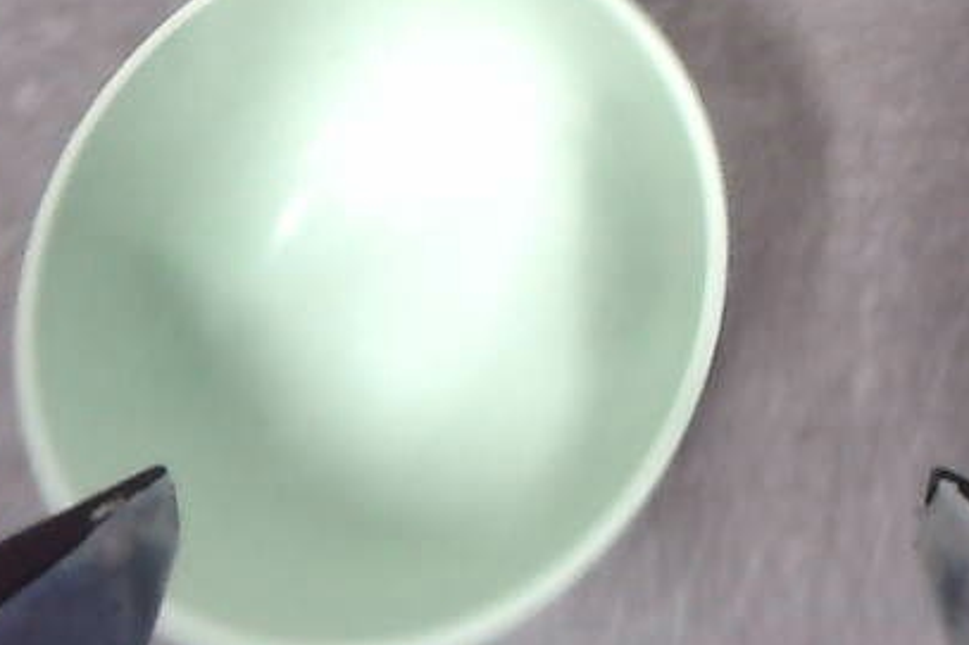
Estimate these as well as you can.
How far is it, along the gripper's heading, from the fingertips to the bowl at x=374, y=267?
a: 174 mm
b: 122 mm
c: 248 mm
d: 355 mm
b
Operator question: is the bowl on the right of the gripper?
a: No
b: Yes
a
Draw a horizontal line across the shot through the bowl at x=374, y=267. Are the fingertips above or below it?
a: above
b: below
b
